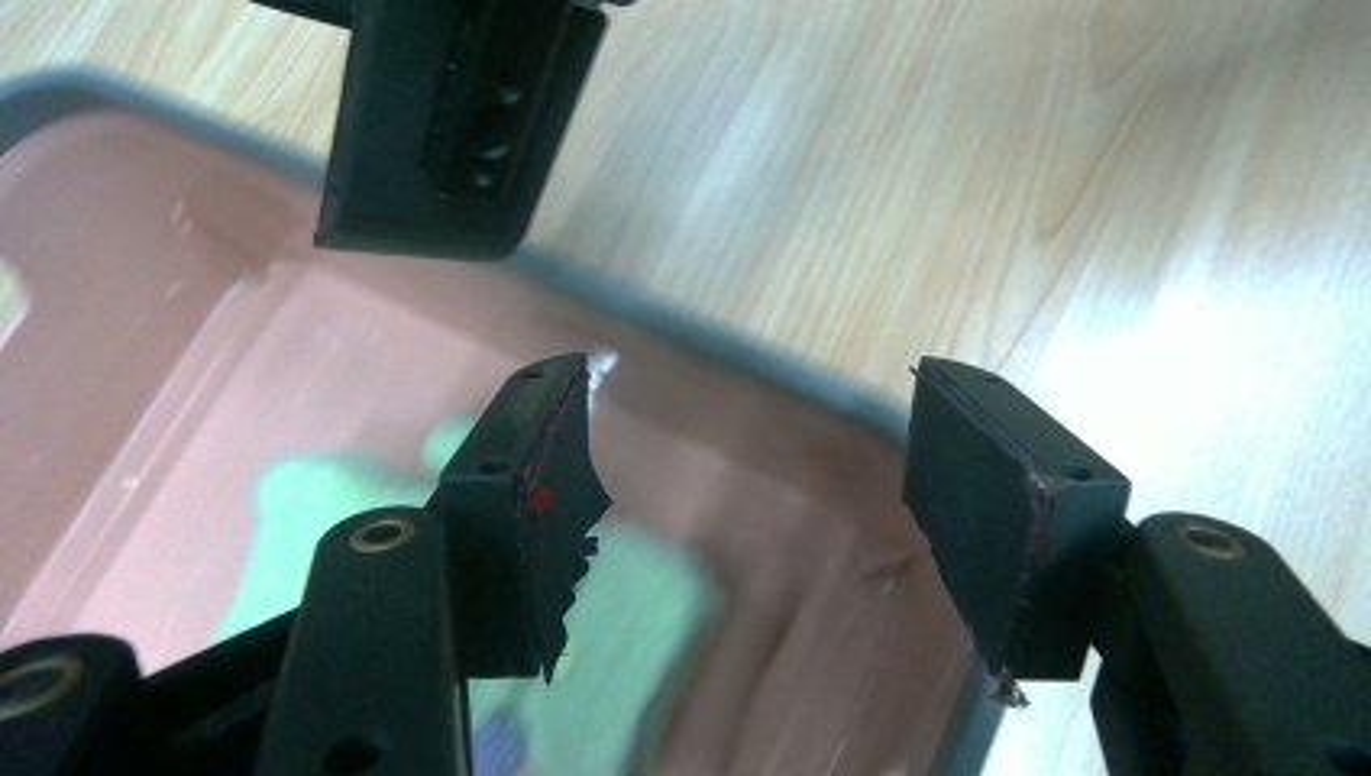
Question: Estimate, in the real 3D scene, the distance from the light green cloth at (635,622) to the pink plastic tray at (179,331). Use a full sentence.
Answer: The straight-line distance between the light green cloth at (635,622) and the pink plastic tray at (179,331) is 18.6 centimeters.

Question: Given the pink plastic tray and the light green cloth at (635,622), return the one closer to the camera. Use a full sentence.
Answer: The pink plastic tray and the light green cloth at (635,622) differ in depth, and the closer of them is the light green cloth.

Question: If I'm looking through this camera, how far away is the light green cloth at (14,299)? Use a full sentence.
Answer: Along the camera's viewing axis, the light green cloth at (14,299) is 19.5 centimeters out.

